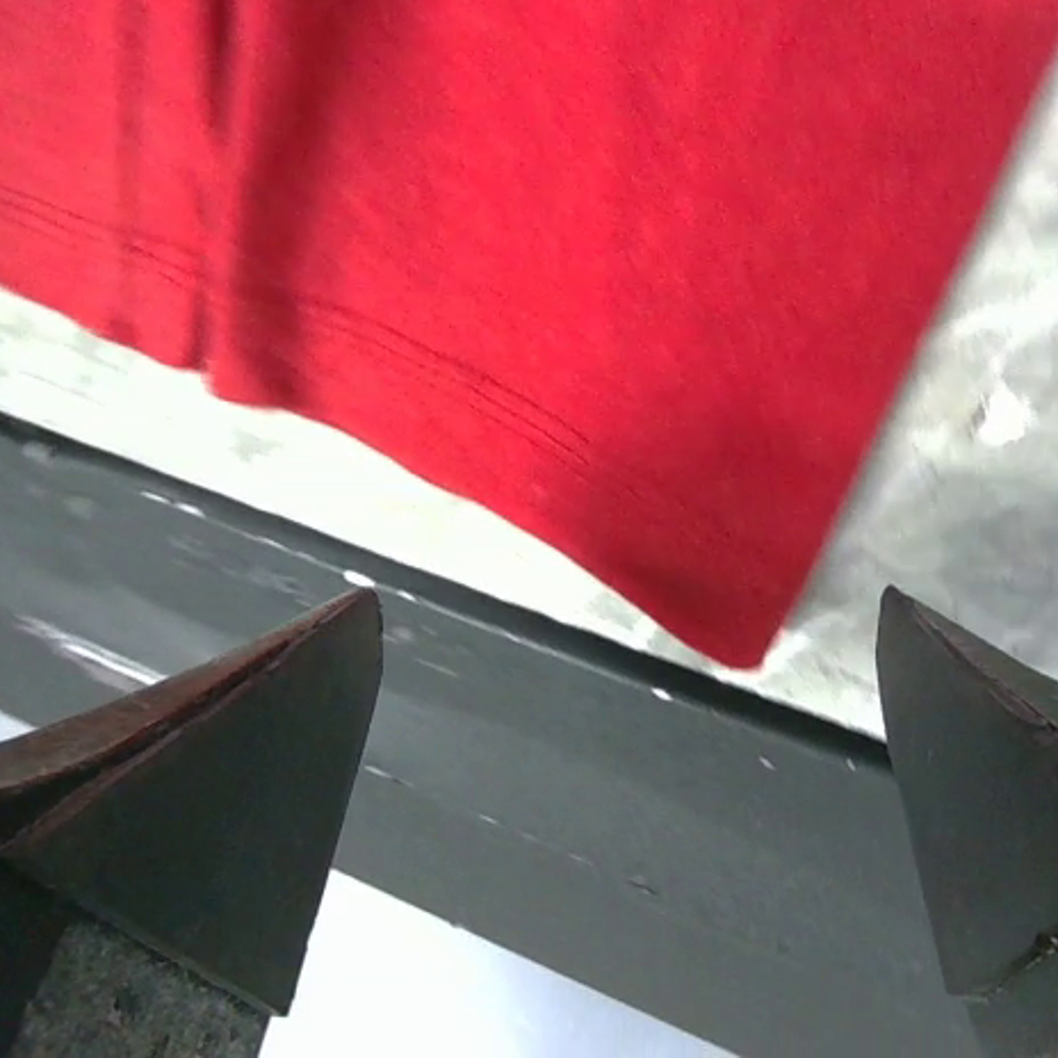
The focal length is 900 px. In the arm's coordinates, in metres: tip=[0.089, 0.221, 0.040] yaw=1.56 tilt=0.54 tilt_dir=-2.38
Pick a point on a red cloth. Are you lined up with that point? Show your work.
Red cloth: pixel (600, 238)
Going straight down, the gripper lands at: (685, 539)
Error right in the picture ≈ -0.016 m
Error up in the picture ≈ 0.056 m
Picture right, in the arm's axes = (cos(yaw), sin(yaw)) = (cos(1.56), sin(1.56)) = (0.011, 1.000)
Picture up, in the arm's axes = (-sin(yaw), cos(yaw)) = (-1.000, 0.011)
Move = error right × picture right + error up × picture up = -0.016 × (0.011, 1.000) + 0.056 × (-1.000, 0.011) = (-0.056, -0.015) m
New position = tip + move = (0.089, 0.221) + (-0.056, -0.015) = (0.033, 0.206) m
Distance to move = √((-0.056)² + (-0.015)²) = 0.058 m
Lined up (within 0.02 m)? 0.058 ≥ 0.02, so no
